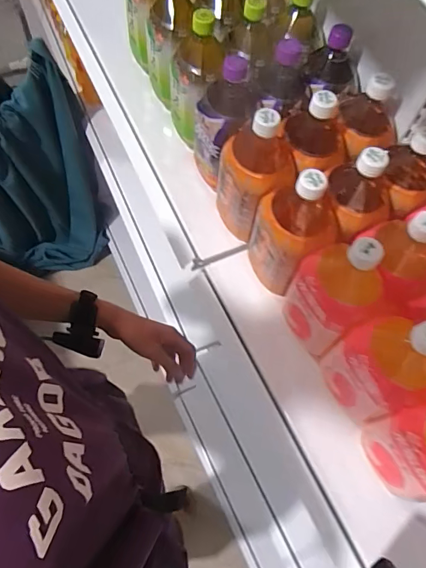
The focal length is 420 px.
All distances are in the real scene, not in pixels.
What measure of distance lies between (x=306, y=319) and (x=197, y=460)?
1.038 m

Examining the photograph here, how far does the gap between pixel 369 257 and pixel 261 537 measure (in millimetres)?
1116

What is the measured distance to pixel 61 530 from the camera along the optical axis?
0.947ft

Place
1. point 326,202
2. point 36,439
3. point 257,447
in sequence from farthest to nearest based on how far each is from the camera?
point 257,447
point 326,202
point 36,439

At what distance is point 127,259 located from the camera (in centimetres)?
169.5

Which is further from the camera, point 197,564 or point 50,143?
point 50,143

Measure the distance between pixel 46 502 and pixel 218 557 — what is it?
48.60 inches

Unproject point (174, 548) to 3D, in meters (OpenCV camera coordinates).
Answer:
(-0.051, 0.356, 0.551)

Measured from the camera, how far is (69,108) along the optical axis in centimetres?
129.7

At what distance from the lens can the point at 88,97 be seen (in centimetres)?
138.6

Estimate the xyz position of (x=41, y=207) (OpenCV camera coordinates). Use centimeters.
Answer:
(-63.9, -28.4, 156.5)

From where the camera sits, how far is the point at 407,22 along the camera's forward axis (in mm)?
632

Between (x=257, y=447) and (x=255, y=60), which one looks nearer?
(x=255, y=60)

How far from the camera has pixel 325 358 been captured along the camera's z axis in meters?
0.523

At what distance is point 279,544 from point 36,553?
0.772 meters

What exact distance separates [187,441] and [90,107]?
1.148 meters

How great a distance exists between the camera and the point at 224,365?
3.292ft

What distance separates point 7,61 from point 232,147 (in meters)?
1.911

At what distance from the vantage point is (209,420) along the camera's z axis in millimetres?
1392

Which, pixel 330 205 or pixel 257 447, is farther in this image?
pixel 257 447

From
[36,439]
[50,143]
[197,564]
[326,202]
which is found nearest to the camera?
[36,439]

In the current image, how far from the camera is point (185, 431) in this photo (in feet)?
4.668

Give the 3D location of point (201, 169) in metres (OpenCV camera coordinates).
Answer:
(-0.018, -0.180, 0.669)
